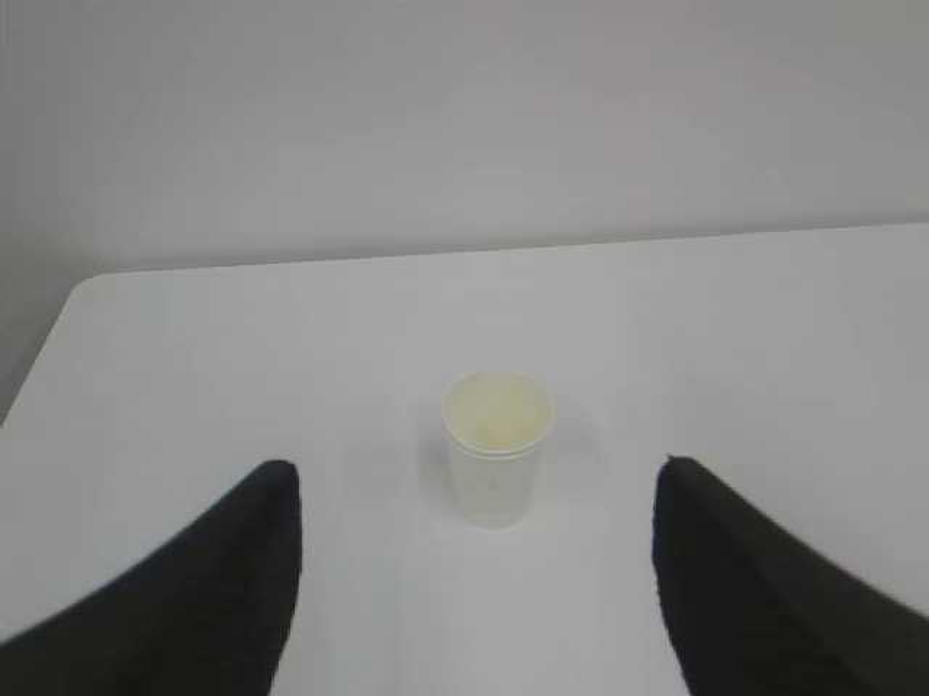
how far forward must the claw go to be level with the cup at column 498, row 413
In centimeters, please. Around 33.4cm
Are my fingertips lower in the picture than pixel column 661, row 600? No
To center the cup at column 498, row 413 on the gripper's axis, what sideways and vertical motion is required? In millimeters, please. Right: 19mm and down: 161mm
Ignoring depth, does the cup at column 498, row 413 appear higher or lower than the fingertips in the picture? Higher
